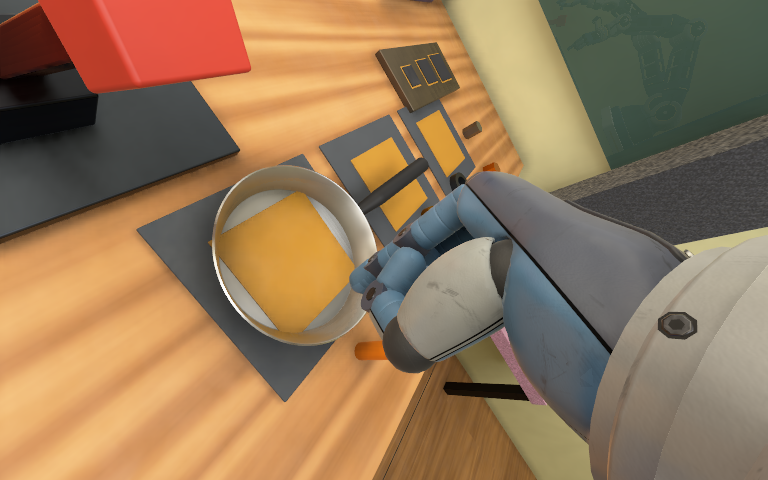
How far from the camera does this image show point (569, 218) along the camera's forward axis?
0.234ft

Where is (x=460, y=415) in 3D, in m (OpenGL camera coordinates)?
(0.395, -0.905, -1.580)

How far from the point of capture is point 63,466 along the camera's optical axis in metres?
0.18

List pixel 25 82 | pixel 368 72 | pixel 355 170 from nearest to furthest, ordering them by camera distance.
pixel 25 82 → pixel 355 170 → pixel 368 72

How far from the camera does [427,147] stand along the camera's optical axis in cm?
58.6

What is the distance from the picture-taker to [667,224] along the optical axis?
75.3 cm

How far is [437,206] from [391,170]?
0.37 metres

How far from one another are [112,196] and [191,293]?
90mm

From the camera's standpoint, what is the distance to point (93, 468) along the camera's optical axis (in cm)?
18.9

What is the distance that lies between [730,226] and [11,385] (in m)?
1.14

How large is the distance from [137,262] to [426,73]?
24.28 inches

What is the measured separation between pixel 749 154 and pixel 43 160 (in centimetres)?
106.4

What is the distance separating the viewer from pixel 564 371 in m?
0.06

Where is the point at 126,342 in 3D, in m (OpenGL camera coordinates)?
(-0.181, -0.072, -0.216)

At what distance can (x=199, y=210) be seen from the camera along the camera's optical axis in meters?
0.27

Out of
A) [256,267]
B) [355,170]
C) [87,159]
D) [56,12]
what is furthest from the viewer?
[355,170]

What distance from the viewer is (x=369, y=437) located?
330mm

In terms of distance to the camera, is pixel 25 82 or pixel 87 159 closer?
pixel 25 82

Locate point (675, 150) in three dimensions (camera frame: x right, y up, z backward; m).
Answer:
(0.719, 0.221, -0.756)

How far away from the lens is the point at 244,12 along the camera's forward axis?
1.217ft

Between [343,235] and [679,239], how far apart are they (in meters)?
0.87

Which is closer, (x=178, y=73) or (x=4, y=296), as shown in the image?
(x=178, y=73)
